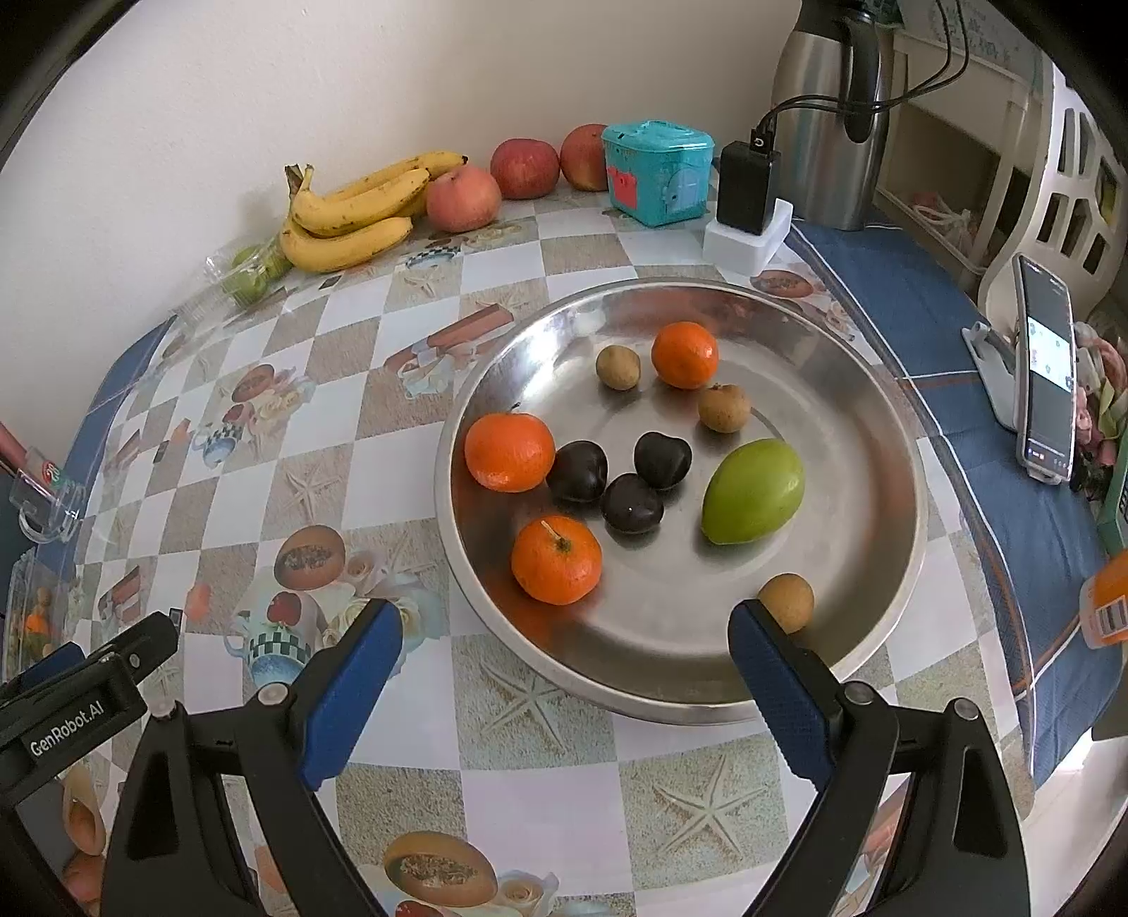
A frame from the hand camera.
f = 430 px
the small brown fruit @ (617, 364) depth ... 224mm.
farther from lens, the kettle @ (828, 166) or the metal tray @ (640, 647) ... The kettle.
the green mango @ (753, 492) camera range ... 166mm.
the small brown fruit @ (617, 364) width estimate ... 24mm.
